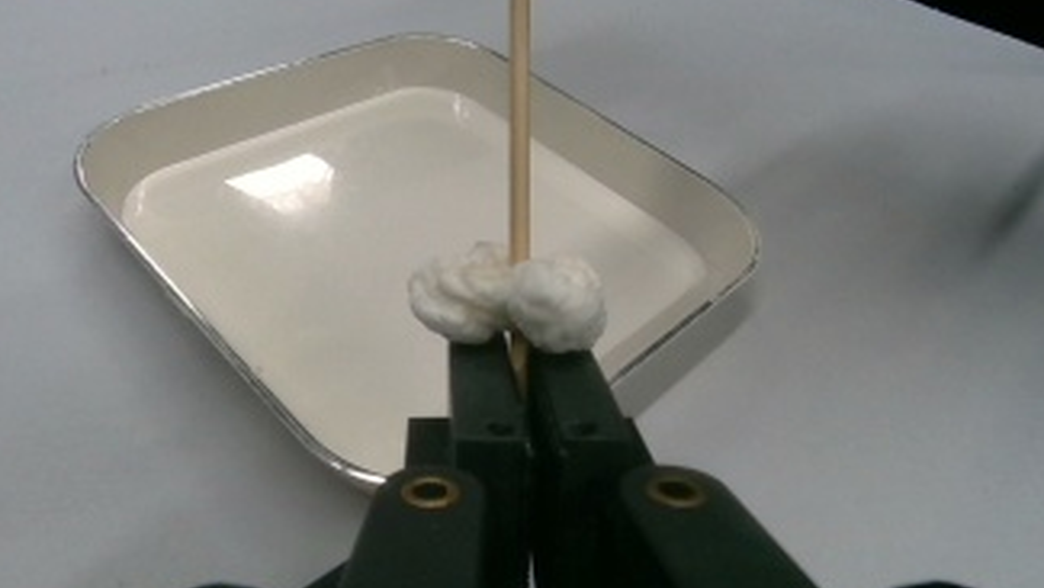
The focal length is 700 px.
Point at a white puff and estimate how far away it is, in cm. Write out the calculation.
Position in the image: (557, 306)
Opposite edges: (509, 305), (602, 305)
Size in pixels = 602 - 509 = 93 px
Actual size ≈ 1.1 cm
Depth = focal length · actual size / size in pixels = 700 · 1.1 / 93 = 8.3 cm
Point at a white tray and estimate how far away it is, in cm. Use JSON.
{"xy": [287, 184], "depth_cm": 21.2}
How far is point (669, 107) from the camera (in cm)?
28.3
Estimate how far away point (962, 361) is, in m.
0.201
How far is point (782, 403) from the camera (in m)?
0.181
